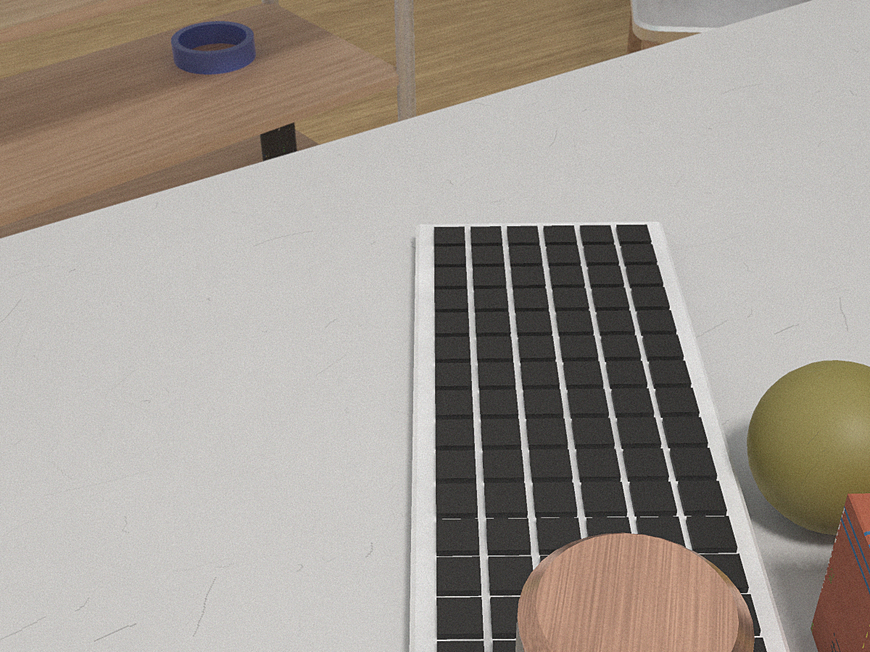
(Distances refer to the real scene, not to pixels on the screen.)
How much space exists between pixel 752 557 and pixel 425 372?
0.536 feet

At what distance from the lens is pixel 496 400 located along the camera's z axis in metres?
0.503

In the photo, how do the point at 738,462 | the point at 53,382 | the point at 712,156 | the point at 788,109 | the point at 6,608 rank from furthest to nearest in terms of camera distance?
the point at 788,109
the point at 712,156
the point at 53,382
the point at 738,462
the point at 6,608

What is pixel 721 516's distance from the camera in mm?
448

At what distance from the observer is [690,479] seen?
1.531ft

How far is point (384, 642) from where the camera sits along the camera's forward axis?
423 millimetres

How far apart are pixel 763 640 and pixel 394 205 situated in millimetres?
345

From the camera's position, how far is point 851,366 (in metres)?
0.442

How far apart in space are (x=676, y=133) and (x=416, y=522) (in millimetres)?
376

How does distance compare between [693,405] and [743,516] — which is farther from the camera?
[693,405]

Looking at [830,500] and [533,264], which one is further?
[533,264]

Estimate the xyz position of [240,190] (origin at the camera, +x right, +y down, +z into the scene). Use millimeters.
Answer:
(-112, -78, 682)

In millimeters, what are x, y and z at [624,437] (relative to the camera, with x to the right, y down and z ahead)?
(78, 46, 484)

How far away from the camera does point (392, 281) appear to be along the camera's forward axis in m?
0.606

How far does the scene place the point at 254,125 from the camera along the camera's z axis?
120.0 cm

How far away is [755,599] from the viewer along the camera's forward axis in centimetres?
41.9

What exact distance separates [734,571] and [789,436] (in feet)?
0.175
